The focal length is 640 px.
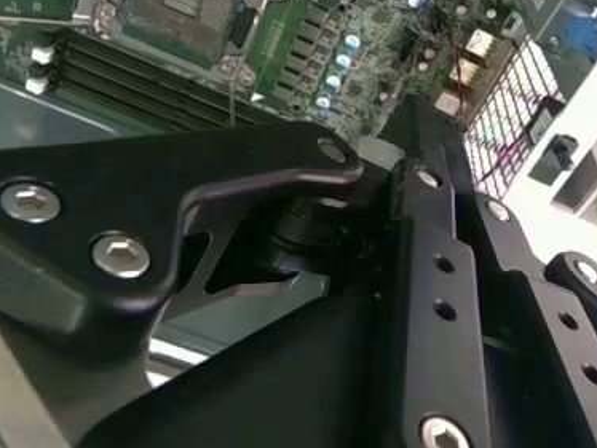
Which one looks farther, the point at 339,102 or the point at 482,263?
the point at 339,102

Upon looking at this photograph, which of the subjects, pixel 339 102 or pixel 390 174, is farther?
pixel 339 102

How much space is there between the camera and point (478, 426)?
68 millimetres

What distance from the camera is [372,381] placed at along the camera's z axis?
77 mm

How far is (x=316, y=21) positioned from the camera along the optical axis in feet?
1.095

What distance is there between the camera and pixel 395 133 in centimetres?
15.5

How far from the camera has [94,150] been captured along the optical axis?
0.090 m

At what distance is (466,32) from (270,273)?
0.822ft

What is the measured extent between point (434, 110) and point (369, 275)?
7.0 cm

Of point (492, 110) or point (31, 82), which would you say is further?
point (31, 82)

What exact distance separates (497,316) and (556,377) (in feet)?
0.075

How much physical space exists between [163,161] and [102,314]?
3.0cm

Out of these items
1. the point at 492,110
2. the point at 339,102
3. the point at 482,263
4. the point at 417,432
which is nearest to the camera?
the point at 417,432

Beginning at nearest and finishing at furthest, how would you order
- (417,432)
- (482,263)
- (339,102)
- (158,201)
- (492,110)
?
(417,432), (158,201), (482,263), (492,110), (339,102)

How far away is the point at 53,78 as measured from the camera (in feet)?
1.224

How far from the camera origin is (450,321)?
0.277 feet

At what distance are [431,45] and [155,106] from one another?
0.167 m

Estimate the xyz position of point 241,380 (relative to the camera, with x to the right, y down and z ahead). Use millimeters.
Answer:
(-6, 17, 73)

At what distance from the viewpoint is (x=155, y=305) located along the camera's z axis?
0.243 ft

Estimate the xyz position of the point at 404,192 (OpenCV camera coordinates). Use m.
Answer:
(0.019, -0.006, 0.113)

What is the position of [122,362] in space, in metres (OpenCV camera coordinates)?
(-0.020, 0.016, 0.077)

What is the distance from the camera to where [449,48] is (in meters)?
0.334

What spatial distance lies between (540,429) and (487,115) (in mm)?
242
